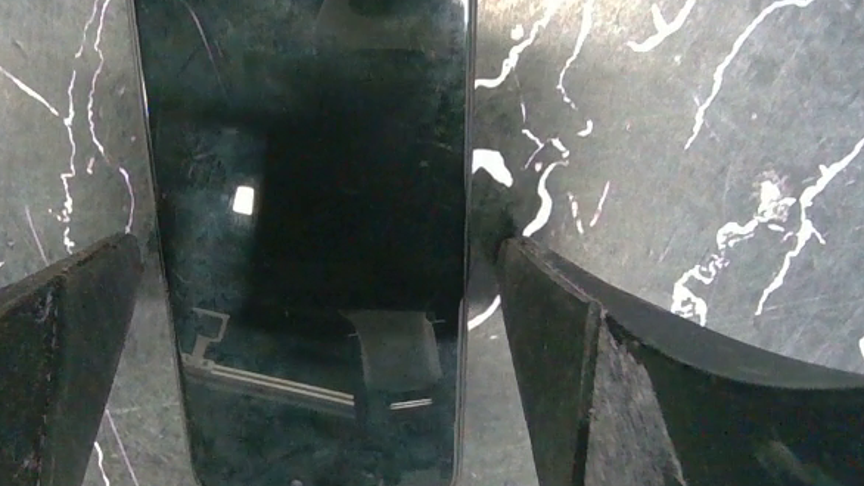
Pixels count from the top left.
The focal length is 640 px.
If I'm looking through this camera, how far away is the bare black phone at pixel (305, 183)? approximately 5.5 in
